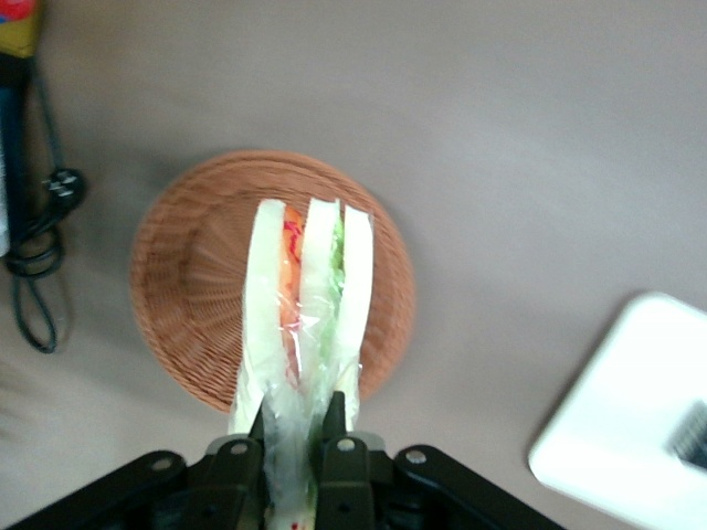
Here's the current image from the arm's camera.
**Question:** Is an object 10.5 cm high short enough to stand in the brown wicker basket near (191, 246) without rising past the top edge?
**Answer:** no

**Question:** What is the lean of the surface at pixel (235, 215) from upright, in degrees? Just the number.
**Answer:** 81

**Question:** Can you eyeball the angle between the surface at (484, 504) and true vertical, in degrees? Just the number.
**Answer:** 9

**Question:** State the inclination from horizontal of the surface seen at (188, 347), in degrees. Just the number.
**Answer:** 53

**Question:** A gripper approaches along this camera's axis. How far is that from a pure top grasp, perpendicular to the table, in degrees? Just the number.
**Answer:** 14

